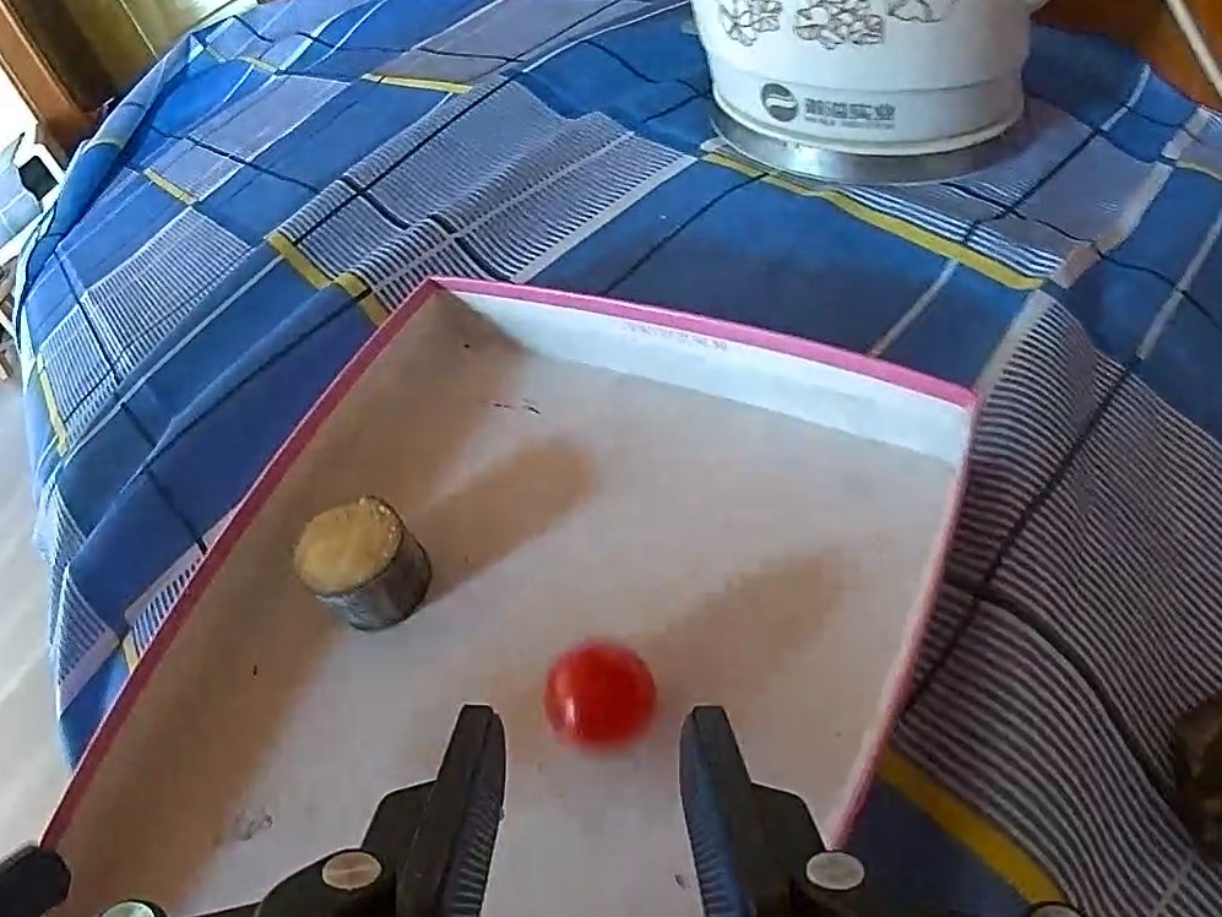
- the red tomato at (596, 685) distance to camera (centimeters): 17
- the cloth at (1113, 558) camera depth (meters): 0.17
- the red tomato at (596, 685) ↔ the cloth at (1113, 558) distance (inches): 6
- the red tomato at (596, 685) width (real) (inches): 1
